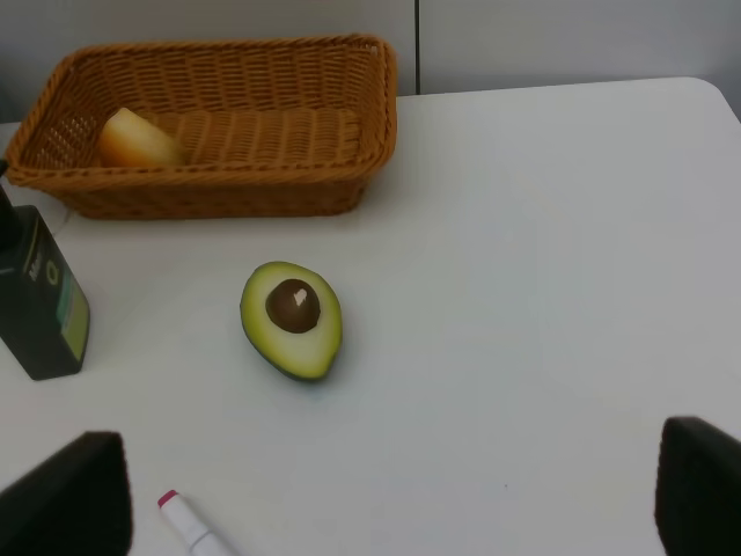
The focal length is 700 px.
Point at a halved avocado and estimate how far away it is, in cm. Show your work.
Position in the image: (292, 313)
Endpoints: (242, 294), (339, 343)
Size in pixels = sqrt((339 - 242)**2 + (343 - 294)**2) = 109 px
Real size ~ 7.2 cm
Distance = focal length * real size / size in pixels = 700 * 7.2 / 109 = 46.2 cm
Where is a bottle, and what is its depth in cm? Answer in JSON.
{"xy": [44, 309], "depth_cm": 42.5}
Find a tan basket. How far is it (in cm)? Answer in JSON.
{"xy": [284, 122], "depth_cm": 66.2}
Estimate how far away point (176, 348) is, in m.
0.485
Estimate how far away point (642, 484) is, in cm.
39.3
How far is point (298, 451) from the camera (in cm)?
42.3
